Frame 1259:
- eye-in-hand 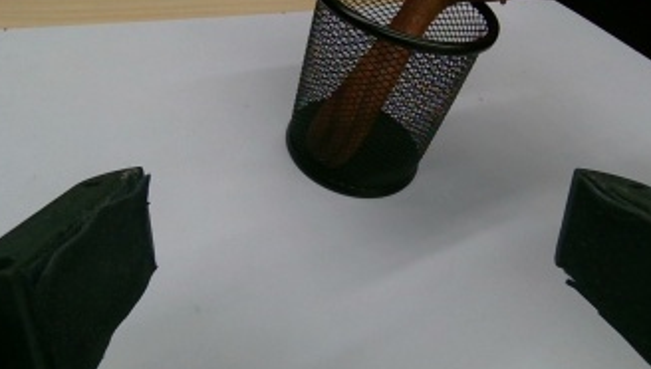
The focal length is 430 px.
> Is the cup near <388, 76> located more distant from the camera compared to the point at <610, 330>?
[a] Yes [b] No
[b]
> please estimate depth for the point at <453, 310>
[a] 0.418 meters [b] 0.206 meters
[b]
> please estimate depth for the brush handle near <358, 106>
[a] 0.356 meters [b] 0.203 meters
[b]
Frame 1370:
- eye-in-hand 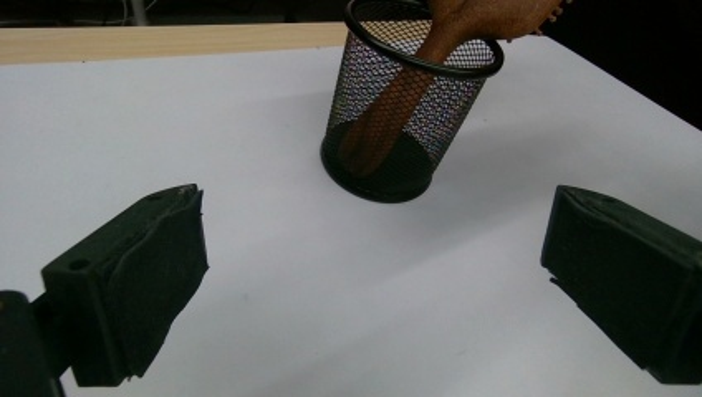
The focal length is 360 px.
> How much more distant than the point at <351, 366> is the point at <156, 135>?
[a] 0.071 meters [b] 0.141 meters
[a]
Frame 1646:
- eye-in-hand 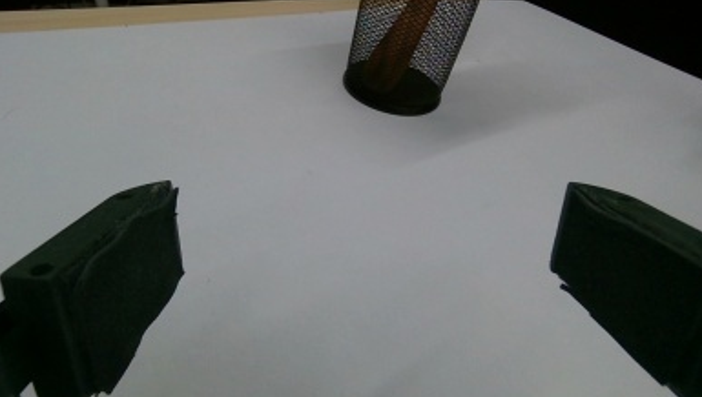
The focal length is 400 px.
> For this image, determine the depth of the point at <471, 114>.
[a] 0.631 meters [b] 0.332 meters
[b]
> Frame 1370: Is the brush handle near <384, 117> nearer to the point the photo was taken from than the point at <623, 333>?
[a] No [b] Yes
[a]
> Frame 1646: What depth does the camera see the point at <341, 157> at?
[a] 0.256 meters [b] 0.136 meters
[a]
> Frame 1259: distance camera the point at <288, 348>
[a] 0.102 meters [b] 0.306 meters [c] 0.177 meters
[c]
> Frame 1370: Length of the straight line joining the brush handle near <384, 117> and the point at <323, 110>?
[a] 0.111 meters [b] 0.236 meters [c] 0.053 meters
[a]
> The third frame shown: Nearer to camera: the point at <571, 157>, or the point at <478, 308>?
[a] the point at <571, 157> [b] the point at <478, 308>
[b]
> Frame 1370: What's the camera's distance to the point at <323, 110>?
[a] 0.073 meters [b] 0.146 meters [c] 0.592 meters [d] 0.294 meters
[d]
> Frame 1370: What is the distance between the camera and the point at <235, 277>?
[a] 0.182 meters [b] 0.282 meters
[a]
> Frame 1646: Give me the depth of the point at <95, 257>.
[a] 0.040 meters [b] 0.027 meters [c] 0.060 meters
[c]
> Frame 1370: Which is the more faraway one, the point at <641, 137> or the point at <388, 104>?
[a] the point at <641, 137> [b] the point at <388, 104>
[a]
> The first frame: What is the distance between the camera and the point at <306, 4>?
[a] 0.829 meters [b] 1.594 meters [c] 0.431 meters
[c]
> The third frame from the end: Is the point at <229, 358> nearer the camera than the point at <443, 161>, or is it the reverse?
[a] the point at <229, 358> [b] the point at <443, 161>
[a]
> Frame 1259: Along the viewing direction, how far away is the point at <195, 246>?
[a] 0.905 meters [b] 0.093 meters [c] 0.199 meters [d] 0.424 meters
[c]
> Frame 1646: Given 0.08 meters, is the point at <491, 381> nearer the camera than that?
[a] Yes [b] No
[b]
